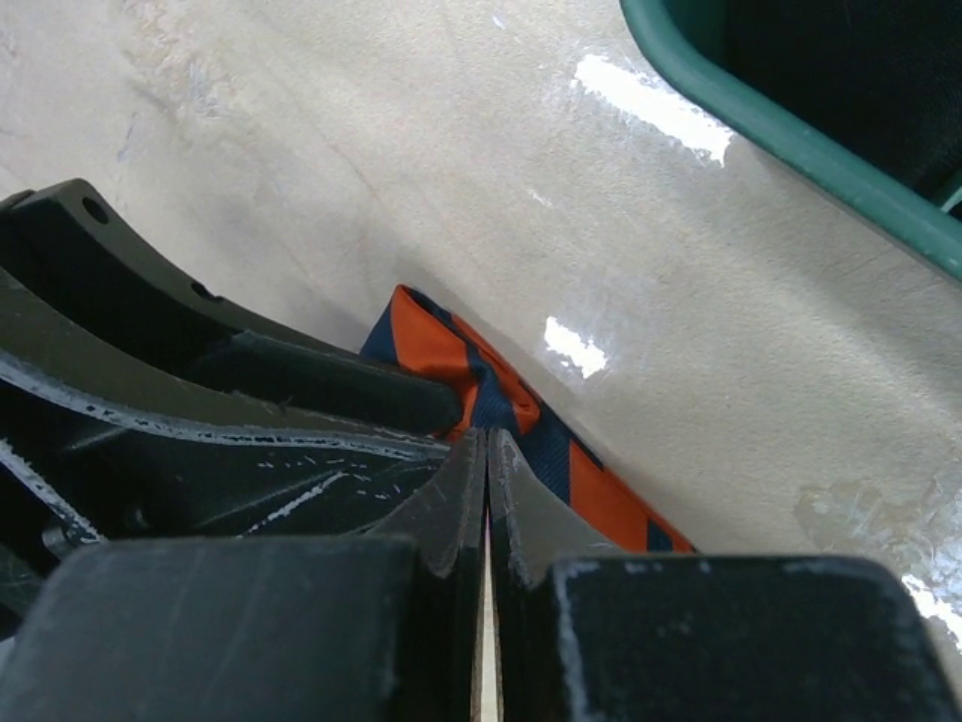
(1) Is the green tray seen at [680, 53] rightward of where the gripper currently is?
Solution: yes
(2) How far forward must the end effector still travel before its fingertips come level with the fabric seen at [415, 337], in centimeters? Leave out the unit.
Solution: 4.6
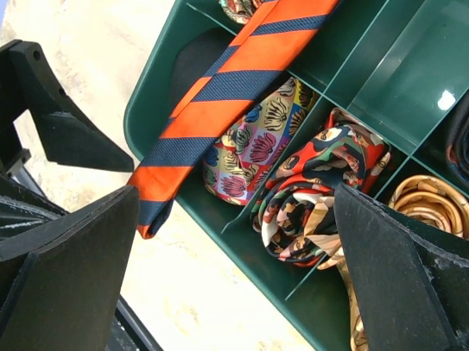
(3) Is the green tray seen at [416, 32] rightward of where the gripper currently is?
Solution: yes
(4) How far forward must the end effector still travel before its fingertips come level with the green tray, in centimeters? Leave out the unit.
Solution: 12.7
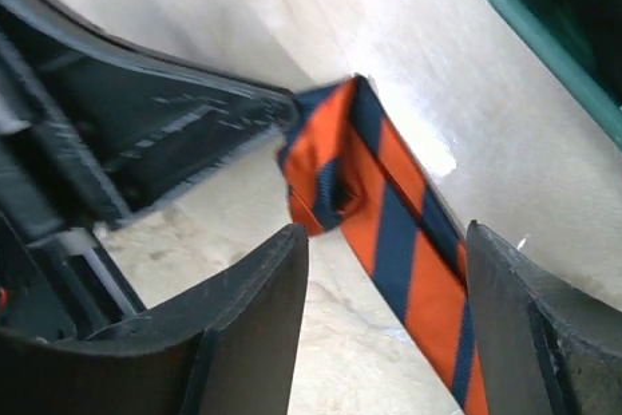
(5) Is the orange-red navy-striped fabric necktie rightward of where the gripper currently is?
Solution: no
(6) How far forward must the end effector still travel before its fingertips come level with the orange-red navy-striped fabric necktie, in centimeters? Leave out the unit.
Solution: 6.4
